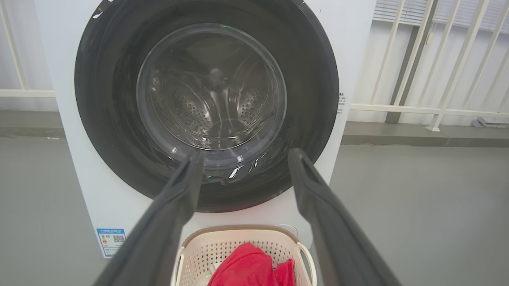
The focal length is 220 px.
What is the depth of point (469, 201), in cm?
100.4
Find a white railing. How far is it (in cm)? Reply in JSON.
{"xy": [441, 110], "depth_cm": 153.7}
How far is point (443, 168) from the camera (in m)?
1.284
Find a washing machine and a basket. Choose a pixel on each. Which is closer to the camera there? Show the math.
Washing machine: at (204, 52), depth: about 44.6 cm
Basket: at (208, 246), depth: about 59.3 cm
Depths: 44.6 < 59.3
Answer: washing machine
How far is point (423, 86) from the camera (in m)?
1.534
